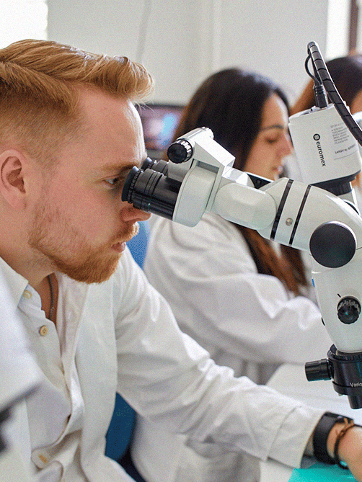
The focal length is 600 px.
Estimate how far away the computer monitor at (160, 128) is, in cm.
379.3
